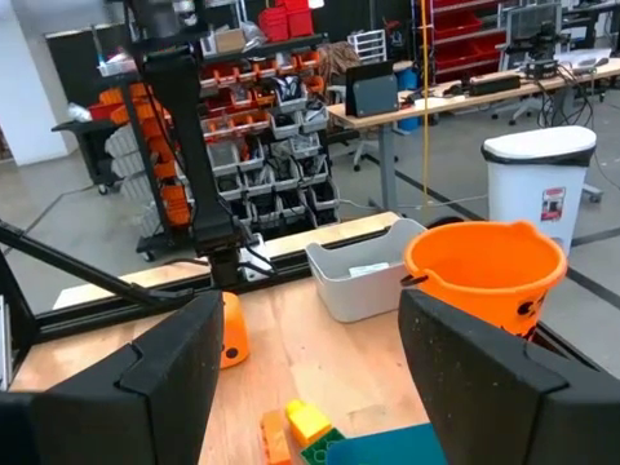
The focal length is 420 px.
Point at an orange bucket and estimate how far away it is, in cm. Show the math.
Position in the image: (487, 265)
Edge pixels: (422, 232), (546, 290)
Apparent span = √((546 − 422)² + (290 − 232)²) = 137 px
Physical span ≈ 16.0 cm
Distance from the camera = focal length × physical span ÷ apparent span = 420 × 16.0 ÷ 137 = 49.1 cm
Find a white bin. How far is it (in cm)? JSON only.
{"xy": [539, 159], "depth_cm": 180.1}
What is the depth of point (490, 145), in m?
1.981
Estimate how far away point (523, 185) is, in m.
1.891
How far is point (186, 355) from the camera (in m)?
0.074
